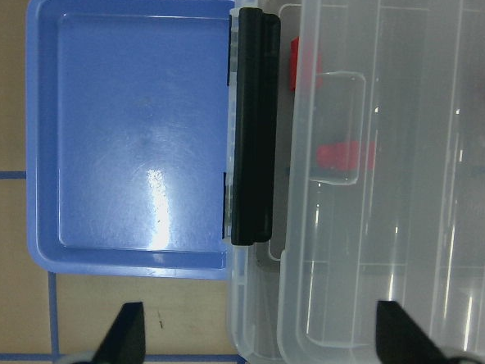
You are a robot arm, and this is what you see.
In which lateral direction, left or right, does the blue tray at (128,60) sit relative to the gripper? Left.
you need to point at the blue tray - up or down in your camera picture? Up.
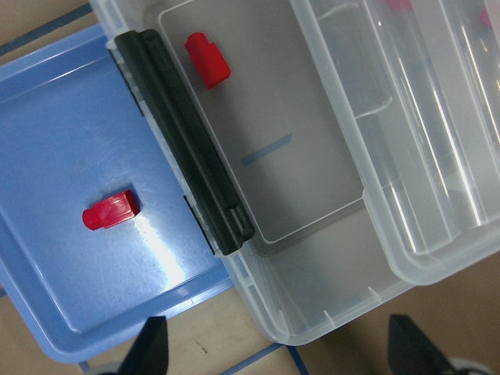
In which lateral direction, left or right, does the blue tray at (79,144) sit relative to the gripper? Left.
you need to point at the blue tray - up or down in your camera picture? Up.
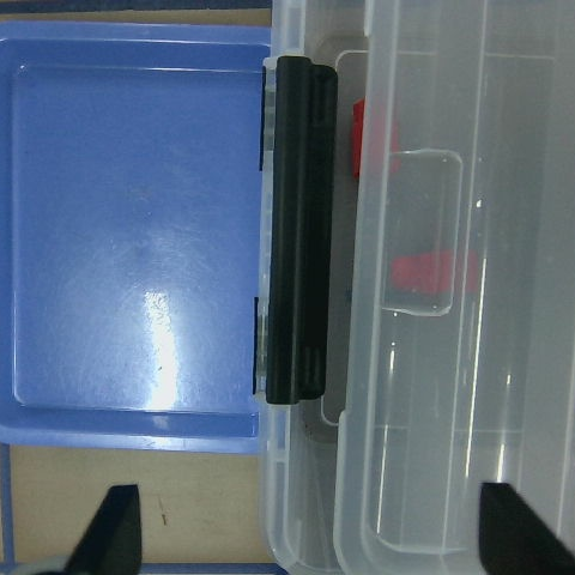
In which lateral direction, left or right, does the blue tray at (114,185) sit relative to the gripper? Left.
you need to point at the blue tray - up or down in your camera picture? Up.
